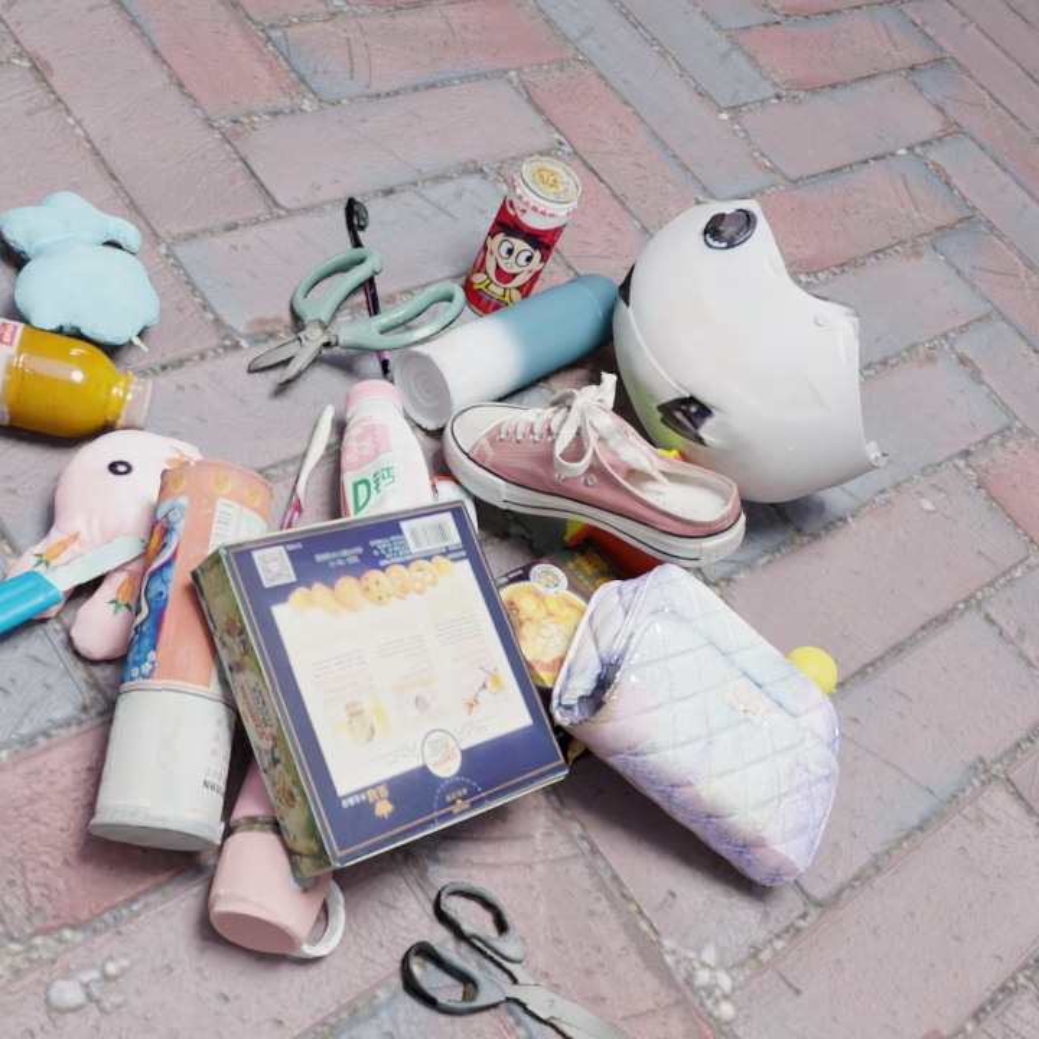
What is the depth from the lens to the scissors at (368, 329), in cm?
100.3
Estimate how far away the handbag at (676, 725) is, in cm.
84.0
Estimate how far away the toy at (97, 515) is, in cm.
82.9
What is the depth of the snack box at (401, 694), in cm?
75.4
